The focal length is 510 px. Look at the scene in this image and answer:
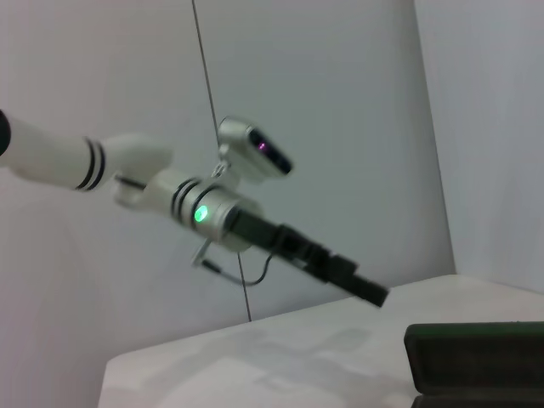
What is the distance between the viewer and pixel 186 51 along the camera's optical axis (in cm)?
76.4

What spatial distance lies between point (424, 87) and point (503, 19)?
214mm

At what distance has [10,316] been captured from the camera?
29.63 inches

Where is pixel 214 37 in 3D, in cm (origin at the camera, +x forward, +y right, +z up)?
(77.4, -9.4, 25.1)

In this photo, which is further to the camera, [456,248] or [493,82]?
[456,248]

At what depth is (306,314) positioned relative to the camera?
2.784ft

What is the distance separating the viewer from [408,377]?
0.565 m

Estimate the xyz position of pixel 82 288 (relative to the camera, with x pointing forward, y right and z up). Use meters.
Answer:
(0.775, -0.292, -0.125)

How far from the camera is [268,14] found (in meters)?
0.794

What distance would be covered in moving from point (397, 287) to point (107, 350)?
0.496 metres

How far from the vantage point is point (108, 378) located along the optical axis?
27.93 inches

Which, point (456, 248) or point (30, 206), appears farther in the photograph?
point (456, 248)

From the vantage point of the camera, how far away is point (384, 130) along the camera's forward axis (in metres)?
0.884

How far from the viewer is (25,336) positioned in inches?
30.02

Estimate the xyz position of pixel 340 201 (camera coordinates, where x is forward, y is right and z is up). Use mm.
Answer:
(874, 107, 7)

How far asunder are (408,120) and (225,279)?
415mm

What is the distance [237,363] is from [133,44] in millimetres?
469

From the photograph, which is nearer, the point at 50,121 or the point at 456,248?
the point at 50,121

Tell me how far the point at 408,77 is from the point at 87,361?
2.277ft

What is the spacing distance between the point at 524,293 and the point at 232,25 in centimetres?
58.7

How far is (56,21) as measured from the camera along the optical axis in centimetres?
71.0
